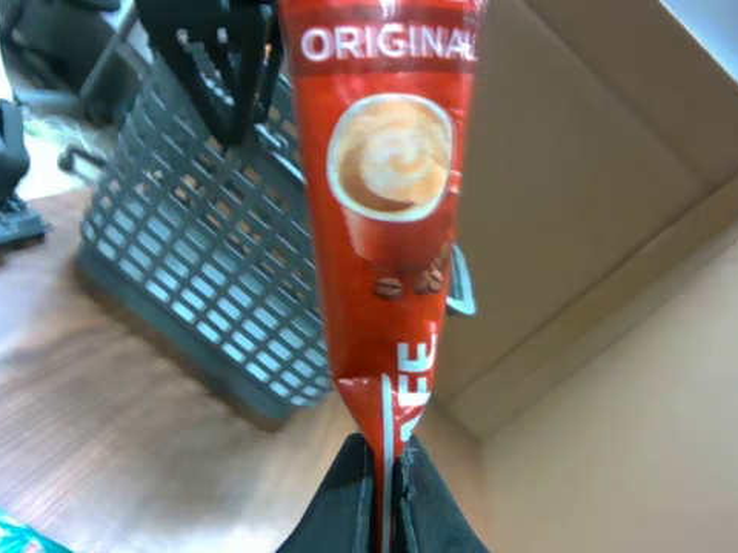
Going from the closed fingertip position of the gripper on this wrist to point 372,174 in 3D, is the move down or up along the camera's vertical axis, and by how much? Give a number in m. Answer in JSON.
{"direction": "up", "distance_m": 0.049}

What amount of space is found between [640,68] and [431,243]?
0.880 meters

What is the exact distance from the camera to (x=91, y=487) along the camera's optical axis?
0.411 metres

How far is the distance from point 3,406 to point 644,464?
2.361 feet

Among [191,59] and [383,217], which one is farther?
[191,59]

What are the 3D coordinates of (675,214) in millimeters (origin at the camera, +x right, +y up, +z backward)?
(524, 106, -829)

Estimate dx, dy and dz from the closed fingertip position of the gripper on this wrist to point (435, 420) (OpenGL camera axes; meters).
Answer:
(0.122, -0.231, -0.823)

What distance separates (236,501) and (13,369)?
9.21 inches

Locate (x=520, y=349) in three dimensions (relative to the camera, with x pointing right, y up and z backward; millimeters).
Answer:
(291, -140, -947)

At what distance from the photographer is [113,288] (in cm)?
57.6

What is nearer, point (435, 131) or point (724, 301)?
point (435, 131)

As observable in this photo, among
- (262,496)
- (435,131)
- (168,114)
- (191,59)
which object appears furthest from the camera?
(262,496)

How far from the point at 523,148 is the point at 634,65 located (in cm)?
20.9

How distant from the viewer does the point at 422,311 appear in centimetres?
8.2

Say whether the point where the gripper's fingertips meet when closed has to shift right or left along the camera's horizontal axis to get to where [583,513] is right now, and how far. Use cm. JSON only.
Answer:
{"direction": "right", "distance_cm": 29.1}

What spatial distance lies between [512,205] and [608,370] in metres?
0.336

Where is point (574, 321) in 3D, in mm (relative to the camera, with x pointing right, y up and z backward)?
(383, -85, -916)

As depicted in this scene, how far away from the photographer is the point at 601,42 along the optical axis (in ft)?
2.546

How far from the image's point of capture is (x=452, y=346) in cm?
97.0

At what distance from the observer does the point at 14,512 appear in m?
0.362

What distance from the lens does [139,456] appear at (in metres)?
0.459

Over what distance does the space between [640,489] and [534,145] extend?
1.792ft

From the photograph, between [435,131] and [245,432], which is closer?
[435,131]

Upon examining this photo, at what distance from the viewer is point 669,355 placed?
764 millimetres

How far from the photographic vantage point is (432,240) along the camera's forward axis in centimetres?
7.8

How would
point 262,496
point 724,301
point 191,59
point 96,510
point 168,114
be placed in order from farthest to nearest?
point 724,301 > point 262,496 > point 168,114 > point 96,510 > point 191,59

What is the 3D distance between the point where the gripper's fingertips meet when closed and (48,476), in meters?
0.410
